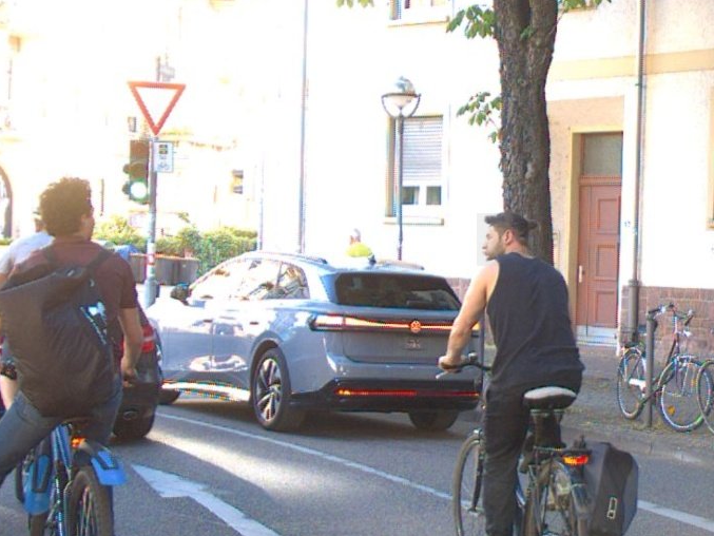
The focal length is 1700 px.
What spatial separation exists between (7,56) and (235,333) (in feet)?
172

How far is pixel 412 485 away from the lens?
11.6 m

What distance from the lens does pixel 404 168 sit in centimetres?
2381

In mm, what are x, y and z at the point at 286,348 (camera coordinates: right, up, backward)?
(-619, -693, -15557)

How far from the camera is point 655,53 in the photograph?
23228mm

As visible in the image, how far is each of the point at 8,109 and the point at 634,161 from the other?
149 feet

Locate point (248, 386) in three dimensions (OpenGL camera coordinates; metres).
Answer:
(-0.98, -1.04, -15.97)

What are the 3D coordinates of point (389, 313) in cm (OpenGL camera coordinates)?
(28, -38, -1480)

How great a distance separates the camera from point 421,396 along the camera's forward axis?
14.8 metres

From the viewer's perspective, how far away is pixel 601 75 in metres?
24.0

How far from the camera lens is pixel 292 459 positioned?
13.2 m

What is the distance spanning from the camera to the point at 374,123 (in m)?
27.8

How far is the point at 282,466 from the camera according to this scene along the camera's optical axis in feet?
41.6

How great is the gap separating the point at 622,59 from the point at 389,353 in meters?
10.2

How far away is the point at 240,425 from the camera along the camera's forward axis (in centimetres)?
1573
